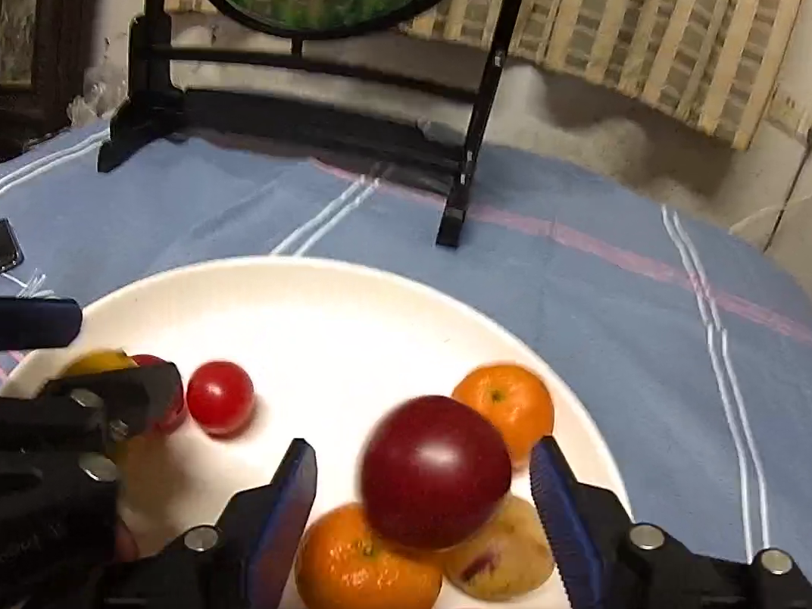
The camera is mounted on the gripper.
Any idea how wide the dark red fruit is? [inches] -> 1.5 in
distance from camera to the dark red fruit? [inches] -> 4.1 in
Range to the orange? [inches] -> 4.6 in
